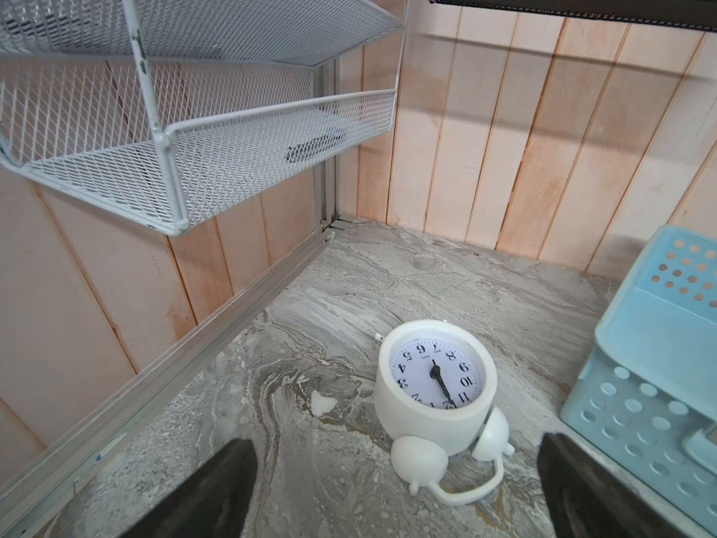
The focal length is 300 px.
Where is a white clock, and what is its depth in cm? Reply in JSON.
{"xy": [436, 378], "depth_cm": 22.4}
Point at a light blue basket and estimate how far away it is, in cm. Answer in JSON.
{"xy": [705, 350], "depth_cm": 32.6}
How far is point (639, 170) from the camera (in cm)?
38.4
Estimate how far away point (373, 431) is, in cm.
21.8
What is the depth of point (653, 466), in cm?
20.0
